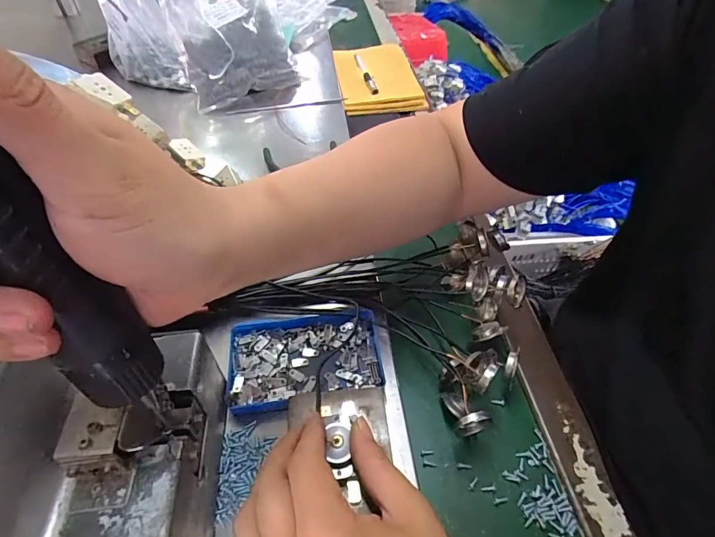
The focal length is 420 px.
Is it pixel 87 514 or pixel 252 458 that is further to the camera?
pixel 252 458

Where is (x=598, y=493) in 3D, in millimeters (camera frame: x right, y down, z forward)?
(164, 153, 283)

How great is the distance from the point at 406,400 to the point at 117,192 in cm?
26.8

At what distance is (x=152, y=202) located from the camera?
13.6cm

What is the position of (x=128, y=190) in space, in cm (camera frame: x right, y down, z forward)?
(-7.1, -2.4, 12.9)

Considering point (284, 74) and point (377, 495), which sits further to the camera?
point (284, 74)

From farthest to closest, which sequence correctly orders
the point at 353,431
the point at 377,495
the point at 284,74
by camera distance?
the point at 284,74
the point at 353,431
the point at 377,495

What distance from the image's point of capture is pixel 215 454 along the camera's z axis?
28.7 cm

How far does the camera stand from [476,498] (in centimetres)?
28.4

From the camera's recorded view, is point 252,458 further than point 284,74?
No

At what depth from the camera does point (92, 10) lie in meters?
0.849

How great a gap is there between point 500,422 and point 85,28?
107.7 centimetres

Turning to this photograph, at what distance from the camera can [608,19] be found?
0.853ft

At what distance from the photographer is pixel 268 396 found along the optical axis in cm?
30.3

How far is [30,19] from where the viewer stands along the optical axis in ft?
2.827

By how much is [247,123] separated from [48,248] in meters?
0.558

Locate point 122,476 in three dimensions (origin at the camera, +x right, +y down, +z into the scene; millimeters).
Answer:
(-112, 99, 199)

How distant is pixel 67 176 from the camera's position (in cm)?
11.7

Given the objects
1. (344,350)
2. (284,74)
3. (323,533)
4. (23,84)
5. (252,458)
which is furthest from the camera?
(284,74)

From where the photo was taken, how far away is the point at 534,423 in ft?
1.043

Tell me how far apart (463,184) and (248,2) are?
1.753 feet

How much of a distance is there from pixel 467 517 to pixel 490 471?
36 mm

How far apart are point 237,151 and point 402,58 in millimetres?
378
